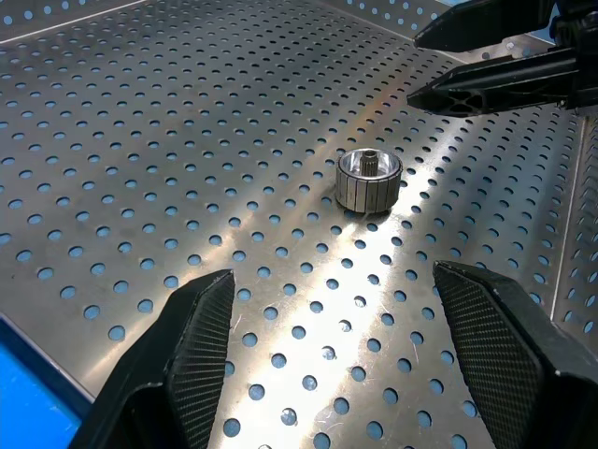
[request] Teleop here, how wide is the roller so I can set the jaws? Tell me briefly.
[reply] For the roller, the width is 1.7 inches.
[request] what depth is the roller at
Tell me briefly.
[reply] In camera coordinates, the roller has a depth of 9.3 inches.
